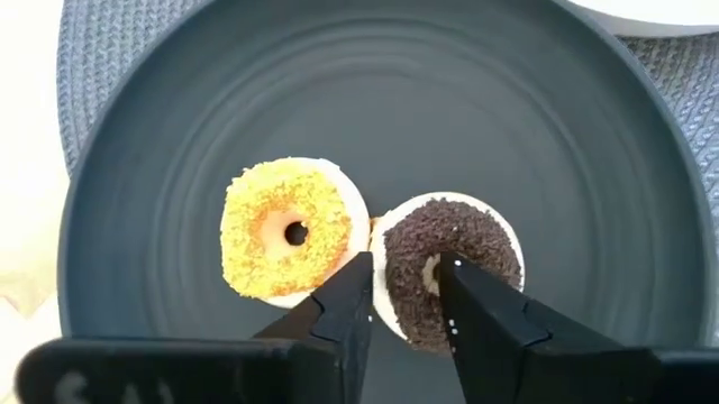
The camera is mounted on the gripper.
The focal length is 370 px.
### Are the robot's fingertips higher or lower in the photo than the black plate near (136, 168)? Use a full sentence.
In the photo, the robot's fingertips appear lower than the black plate near (136, 168).

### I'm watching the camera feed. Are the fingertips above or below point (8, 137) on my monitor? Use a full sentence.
The fingertips appear below point (8, 137) in the picture.

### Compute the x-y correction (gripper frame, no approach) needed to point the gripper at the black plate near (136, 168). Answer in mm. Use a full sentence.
The in-plane displacement from the gripper axis to the black plate near (136, 168) amounts to 83 millimeters to the left and 27 millimeters up.

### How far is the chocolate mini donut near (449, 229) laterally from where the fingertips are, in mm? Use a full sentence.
The side offset from the fingertips to the chocolate mini donut near (449, 229) works out to 15 millimeters to the right.

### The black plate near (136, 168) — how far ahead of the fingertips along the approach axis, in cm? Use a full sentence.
In the gripper's forward direction, the gap from the tips to the black plate near (136, 168) measures 1.7 centimeters.

